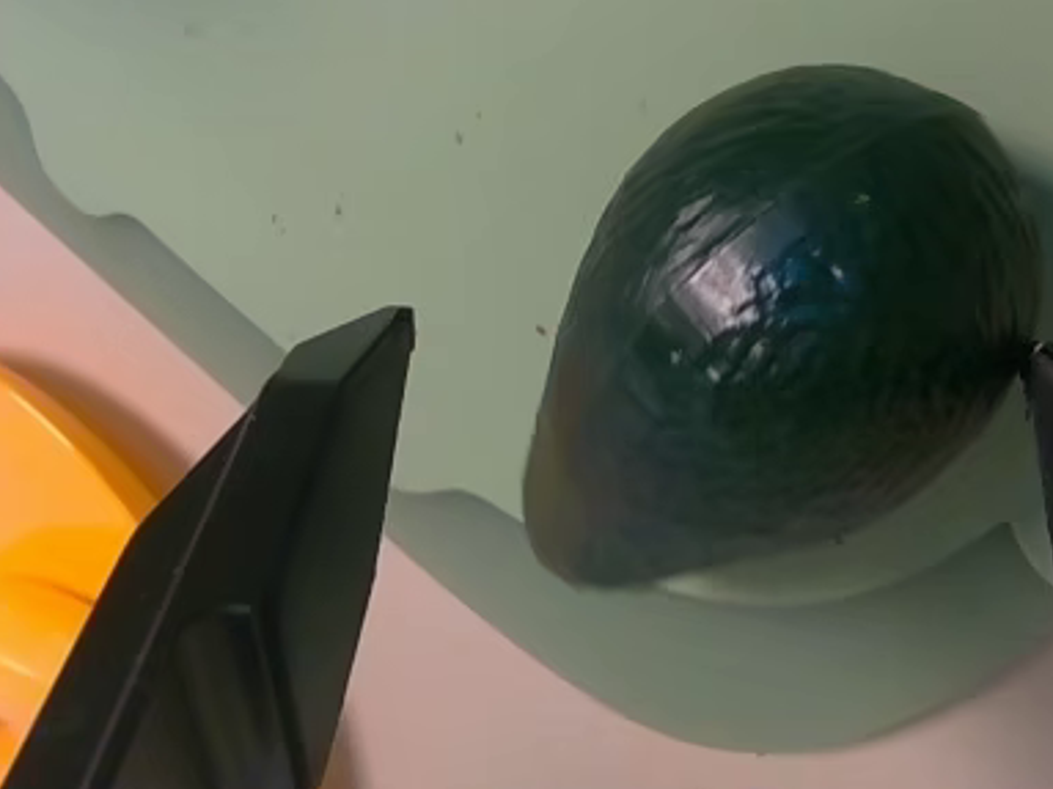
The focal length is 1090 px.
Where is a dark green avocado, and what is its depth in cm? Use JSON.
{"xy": [804, 309], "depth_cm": 10.8}
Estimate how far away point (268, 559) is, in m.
0.082
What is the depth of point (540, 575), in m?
0.226
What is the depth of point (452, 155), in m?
0.204
